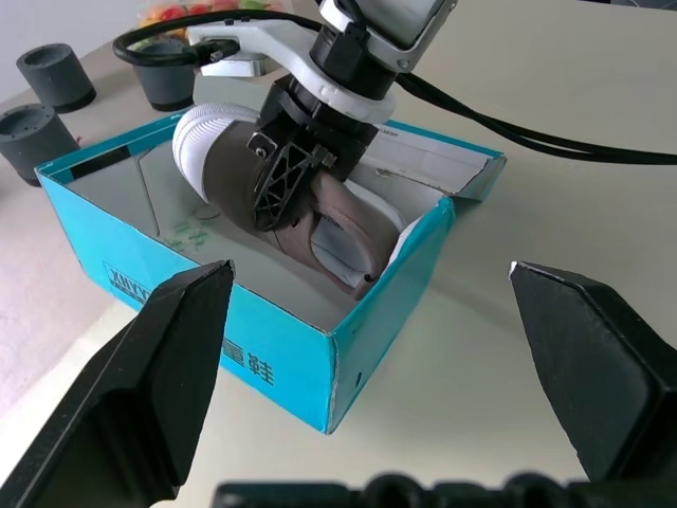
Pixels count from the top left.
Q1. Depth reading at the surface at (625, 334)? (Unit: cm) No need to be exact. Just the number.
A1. 7

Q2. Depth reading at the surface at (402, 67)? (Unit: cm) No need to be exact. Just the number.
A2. 19

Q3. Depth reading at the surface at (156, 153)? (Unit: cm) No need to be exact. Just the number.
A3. 28

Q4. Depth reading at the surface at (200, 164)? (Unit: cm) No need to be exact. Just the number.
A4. 24

